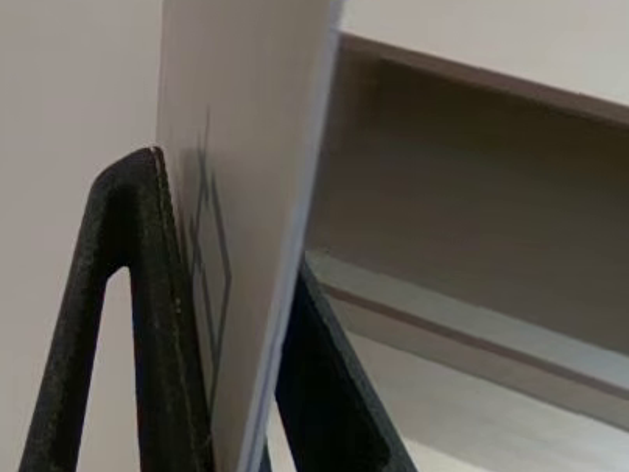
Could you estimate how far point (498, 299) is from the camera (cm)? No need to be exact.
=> 123 cm or so.
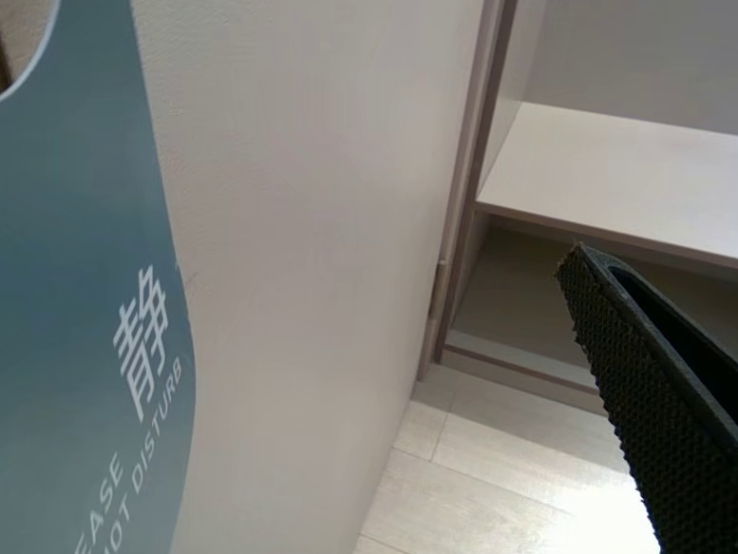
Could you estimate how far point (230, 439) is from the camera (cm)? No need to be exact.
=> 36 cm or so.
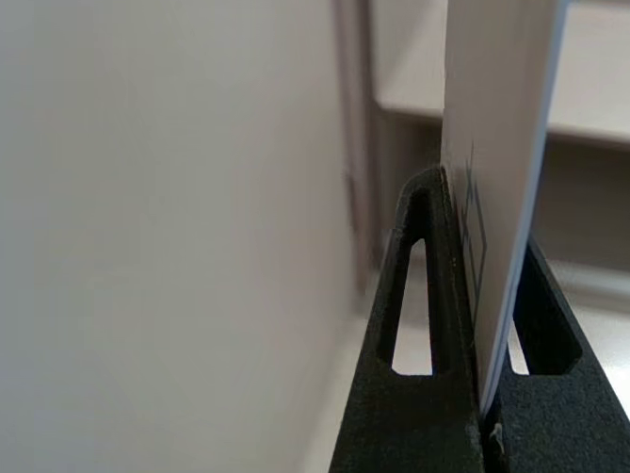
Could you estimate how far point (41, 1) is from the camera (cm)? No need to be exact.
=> 37 cm or so.
